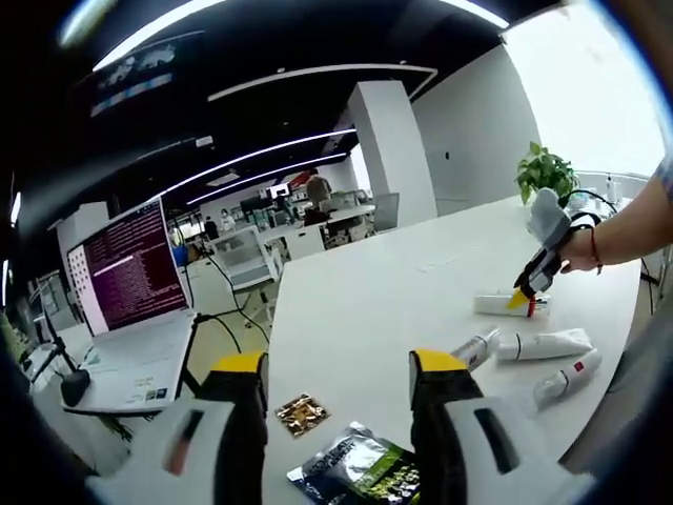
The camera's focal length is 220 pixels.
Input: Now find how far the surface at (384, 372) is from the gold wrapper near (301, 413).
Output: Approximately 14.2cm.
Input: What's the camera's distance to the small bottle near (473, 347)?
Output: That's 25.6cm.
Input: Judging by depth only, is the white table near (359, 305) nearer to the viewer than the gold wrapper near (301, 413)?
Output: No.
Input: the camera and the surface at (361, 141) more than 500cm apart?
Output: No.
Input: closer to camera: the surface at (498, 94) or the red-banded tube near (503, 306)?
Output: Should be the red-banded tube near (503, 306).
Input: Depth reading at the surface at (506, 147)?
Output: The surface at (506, 147) sits about 208.1cm away.
